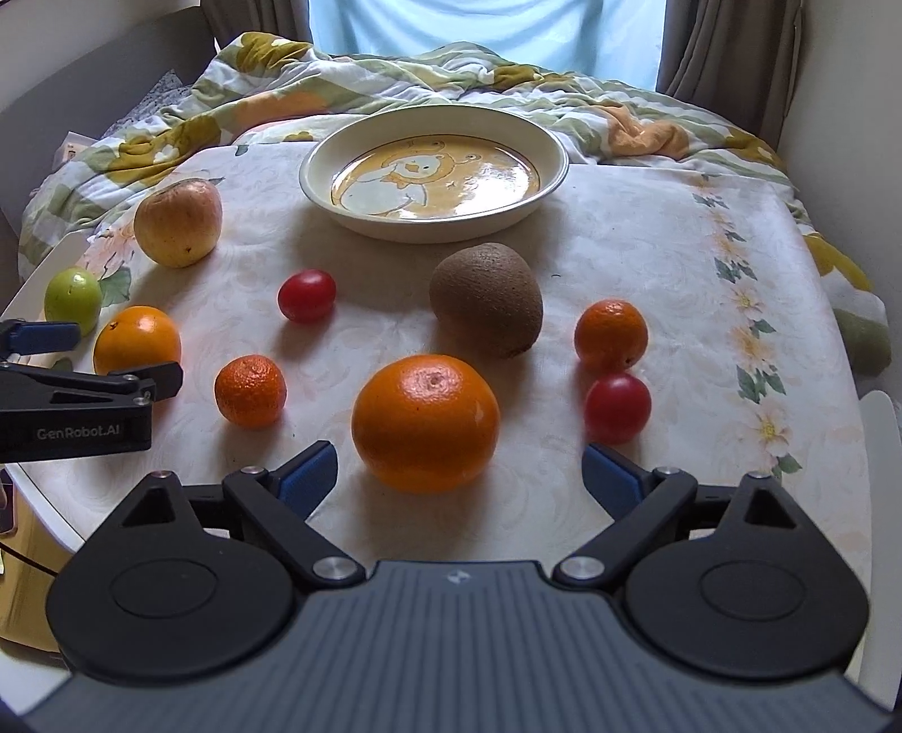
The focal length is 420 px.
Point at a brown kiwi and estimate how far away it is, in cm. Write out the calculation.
Position in the image: (483, 291)
Edges: (462, 250), (514, 355)
Size in the image = √((514 - 462)² + (355 - 250)²) = 117 px
Physical size ≈ 5.8 cm
Depth = focal length × physical size / size in the image = 420 × 5.8 / 117 = 20.8 cm
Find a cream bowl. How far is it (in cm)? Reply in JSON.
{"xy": [508, 131], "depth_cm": 33.1}
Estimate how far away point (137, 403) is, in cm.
13.1
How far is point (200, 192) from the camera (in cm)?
24.1
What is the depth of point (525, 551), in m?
0.154
